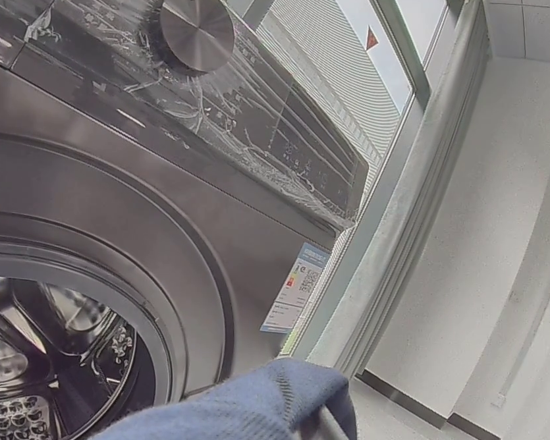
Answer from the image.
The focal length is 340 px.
the spot at (355, 10) observed depth: 1.4 metres
depth difference (the spot at (440, 223) farther than the spot at (275, 273)): 2.0 metres
lens-to-spot at (418, 372) distance: 2.1 metres
nearer the camera, the spot at (2, 381) or the spot at (30, 3): the spot at (30, 3)
direct distance the spot at (533, 249)–the spot at (418, 372): 1.2 metres
the spot at (533, 249) distance from viewpoint: 2.1 metres
range the spot at (355, 10) to the spot at (275, 273): 1.5 metres
